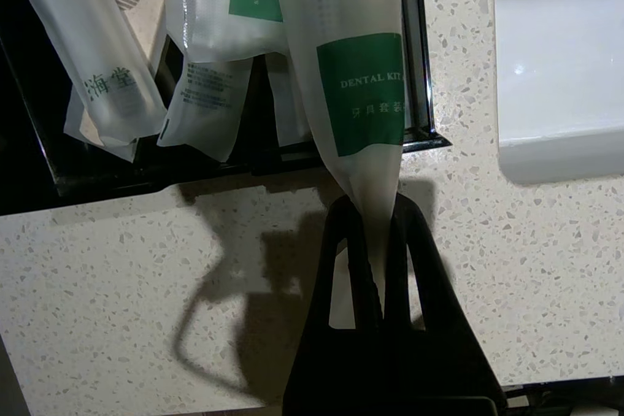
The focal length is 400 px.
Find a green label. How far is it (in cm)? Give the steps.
Pixel: (360, 60)
Edges: (357, 37), (375, 143)
Size in the image = √((375 − 357)² + (143 − 37)²) = 108 px
True size ≈ 2.7 cm
Distance from the camera = focal length × true size ÷ size in the image = 400 × 2.7 ÷ 108 = 10.0 cm
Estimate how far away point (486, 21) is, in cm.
20.1
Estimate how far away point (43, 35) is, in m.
0.194
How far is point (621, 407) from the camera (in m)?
0.414
